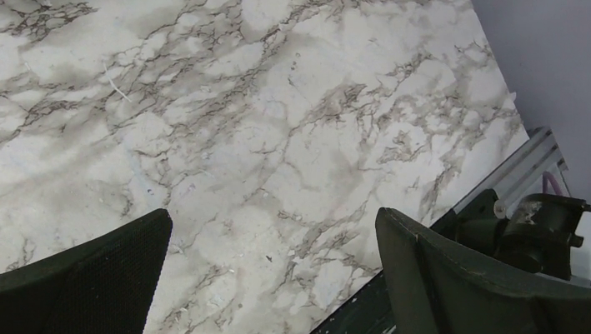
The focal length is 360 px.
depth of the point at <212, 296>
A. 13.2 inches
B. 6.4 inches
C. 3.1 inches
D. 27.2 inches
A
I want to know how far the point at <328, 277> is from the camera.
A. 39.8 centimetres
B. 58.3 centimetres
A
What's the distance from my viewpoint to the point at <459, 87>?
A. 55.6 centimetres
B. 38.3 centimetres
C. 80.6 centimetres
A
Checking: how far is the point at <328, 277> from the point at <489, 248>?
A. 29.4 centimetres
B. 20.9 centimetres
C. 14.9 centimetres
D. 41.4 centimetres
B
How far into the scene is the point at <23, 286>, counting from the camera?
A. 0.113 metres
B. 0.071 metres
B
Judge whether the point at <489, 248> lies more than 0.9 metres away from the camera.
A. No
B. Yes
A
